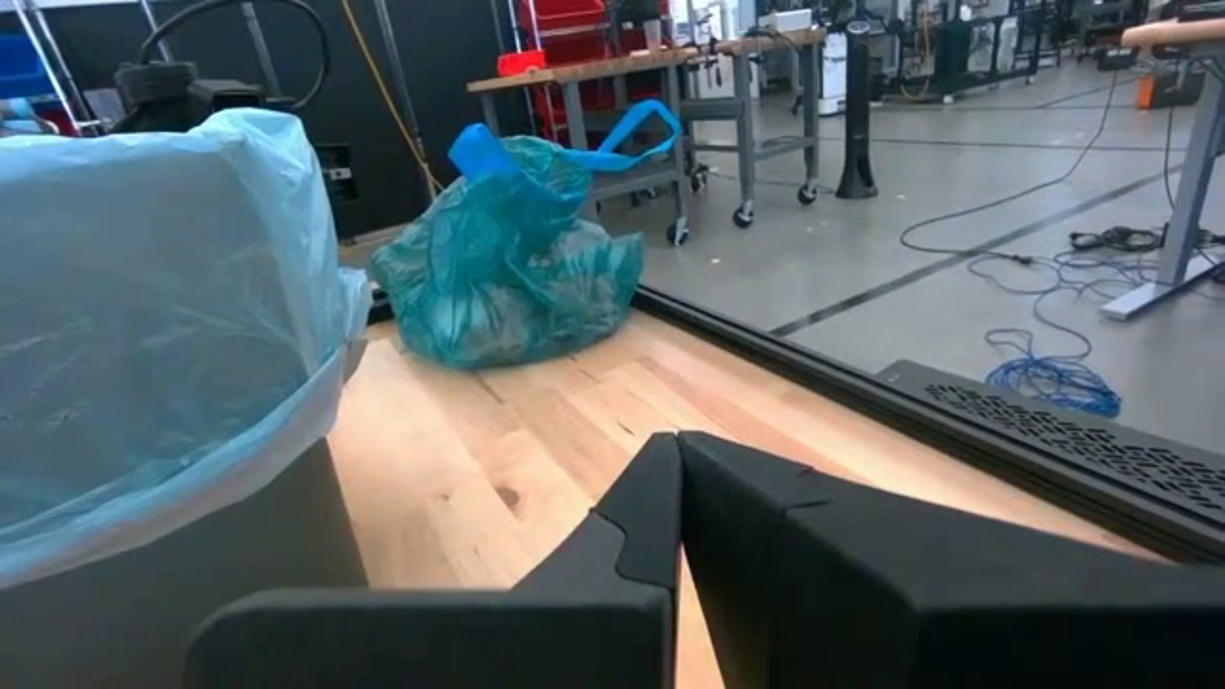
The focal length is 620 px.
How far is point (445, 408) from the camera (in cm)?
50.5
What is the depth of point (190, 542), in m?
0.217
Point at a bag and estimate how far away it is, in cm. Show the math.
Position in the image: (508, 276)
Edge pixels: (516, 138), (546, 356)
Apparent size = sqrt((546 - 516)**2 + (356 - 138)**2) = 220 px
Physical size ~ 20.9 cm
Depth = focal length * physical size / apparent size = 620 * 20.9 / 220 = 58.9 cm
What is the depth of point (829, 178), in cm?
407.5
